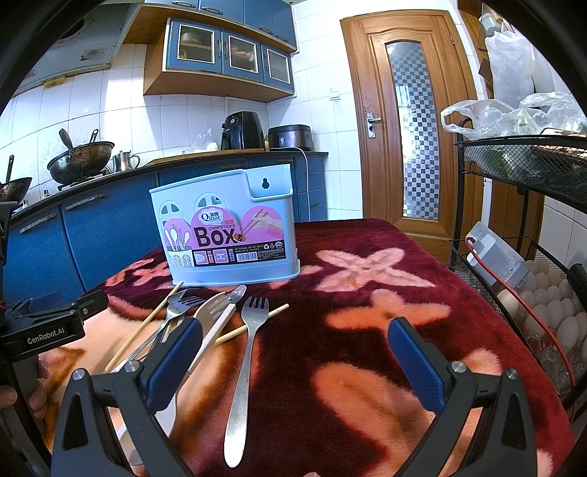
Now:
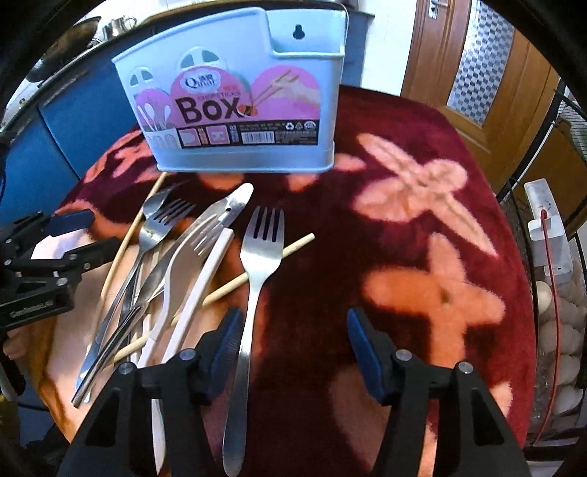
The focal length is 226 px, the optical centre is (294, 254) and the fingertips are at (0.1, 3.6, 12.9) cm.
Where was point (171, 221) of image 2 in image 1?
[189, 304]
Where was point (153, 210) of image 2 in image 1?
[176, 299]
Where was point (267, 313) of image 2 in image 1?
[261, 344]
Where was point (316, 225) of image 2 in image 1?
[290, 301]
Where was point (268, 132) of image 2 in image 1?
[253, 252]
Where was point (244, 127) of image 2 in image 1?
[237, 249]
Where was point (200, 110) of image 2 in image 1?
[209, 237]
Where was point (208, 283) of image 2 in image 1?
[218, 332]
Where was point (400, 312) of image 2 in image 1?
[355, 328]
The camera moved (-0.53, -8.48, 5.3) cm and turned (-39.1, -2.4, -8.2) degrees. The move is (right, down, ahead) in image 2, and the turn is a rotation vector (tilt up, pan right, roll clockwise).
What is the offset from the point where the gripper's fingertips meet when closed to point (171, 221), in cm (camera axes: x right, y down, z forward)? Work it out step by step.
In image 1: (189, 304)
Lens distortion: too large to triangulate
Depth ≈ 14.2 cm
Right of the camera ≈ -8.7 cm
Down from the camera ≈ -2.3 cm
Offset = (right, down, depth) - fingertips = (-8.7, -2.3, 14.2) - (0.1, 3.6, 12.9) = (-8.8, -5.9, 1.3) cm
Between the fingers? no
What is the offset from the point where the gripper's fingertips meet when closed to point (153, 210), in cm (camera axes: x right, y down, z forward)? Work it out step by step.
In image 1: (176, 299)
Lens distortion: too large to triangulate
Depth ≈ 14.8 cm
Right of the camera ≈ -10.9 cm
Down from the camera ≈ -3.4 cm
Offset = (right, down, depth) - fingertips = (-10.9, -3.4, 14.8) - (0.1, 3.6, 12.9) = (-11.0, -7.0, 1.9) cm
Between the fingers? no
